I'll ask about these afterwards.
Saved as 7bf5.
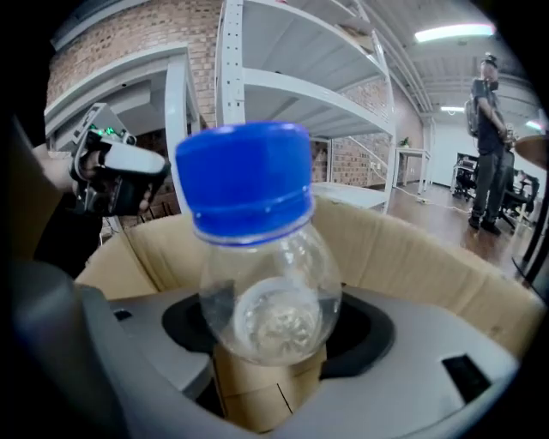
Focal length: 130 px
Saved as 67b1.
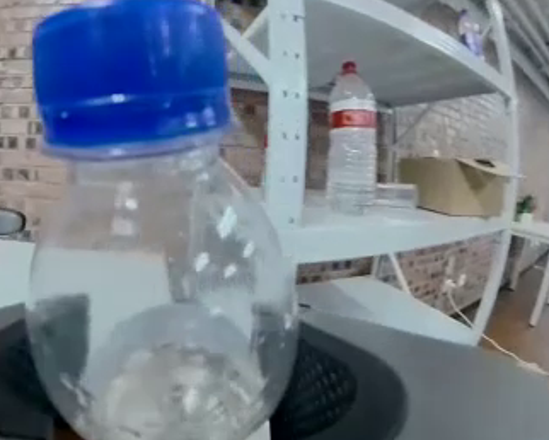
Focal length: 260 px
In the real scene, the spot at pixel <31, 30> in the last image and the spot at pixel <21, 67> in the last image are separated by 6.5 inches, point to point.
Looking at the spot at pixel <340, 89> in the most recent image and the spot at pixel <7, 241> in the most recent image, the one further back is the spot at pixel <7, 241> in the most recent image.
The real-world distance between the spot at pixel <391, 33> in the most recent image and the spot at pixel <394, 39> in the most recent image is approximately 1.6 inches.
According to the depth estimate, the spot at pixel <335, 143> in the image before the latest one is 44.1 inches from the camera.
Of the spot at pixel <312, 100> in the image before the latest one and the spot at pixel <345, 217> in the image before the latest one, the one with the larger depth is the spot at pixel <312, 100> in the image before the latest one.
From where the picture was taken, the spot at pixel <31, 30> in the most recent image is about 19.3 inches away.
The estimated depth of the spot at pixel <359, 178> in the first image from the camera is 56.5 inches.
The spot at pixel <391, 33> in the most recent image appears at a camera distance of 18.5 inches.
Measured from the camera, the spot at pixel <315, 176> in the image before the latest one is 45.1 inches away.
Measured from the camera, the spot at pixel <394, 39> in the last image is 19.8 inches away.
